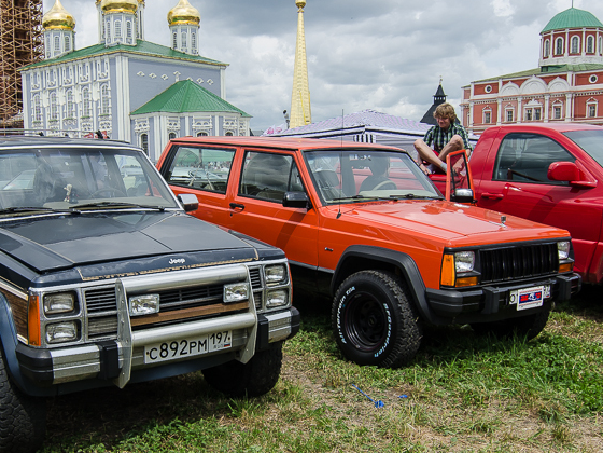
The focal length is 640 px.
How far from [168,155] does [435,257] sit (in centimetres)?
406

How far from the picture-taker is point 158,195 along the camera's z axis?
5.03 m

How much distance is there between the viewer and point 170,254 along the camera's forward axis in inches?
146

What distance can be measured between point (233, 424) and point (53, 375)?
4.74ft

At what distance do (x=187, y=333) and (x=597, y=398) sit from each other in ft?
9.98

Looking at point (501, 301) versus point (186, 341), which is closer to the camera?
point (186, 341)

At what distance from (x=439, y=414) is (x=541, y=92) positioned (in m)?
73.8

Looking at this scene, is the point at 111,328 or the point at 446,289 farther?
the point at 446,289

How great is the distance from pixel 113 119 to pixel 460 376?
181 feet

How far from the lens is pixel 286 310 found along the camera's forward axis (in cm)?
421

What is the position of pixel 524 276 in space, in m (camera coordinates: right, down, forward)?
(1.80, 0.41, 5.45)

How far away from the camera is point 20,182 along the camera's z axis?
4.53 meters

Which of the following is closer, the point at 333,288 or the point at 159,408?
the point at 159,408

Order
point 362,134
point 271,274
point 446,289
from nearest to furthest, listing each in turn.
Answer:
point 271,274 < point 446,289 < point 362,134

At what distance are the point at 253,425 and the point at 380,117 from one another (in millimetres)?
21975

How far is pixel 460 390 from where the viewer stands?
16.2 feet

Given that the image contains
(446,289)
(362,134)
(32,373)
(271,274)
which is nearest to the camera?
(32,373)

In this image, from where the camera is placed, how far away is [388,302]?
5.18 meters

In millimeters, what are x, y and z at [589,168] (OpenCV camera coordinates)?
(3004, -600, 7176)

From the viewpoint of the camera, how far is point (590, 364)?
5557mm

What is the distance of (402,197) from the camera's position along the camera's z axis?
6394 millimetres

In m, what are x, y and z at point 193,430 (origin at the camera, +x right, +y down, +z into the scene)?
(-0.70, 1.33, 4.07)

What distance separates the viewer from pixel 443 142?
8512 millimetres
